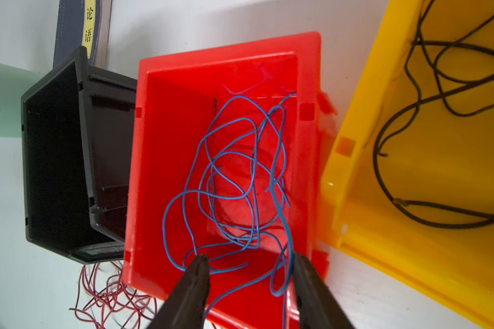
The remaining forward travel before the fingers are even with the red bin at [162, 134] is 0.088 m.
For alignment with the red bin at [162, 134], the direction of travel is left.
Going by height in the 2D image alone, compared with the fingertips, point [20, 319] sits lower.
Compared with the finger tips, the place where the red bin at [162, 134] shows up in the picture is higher.
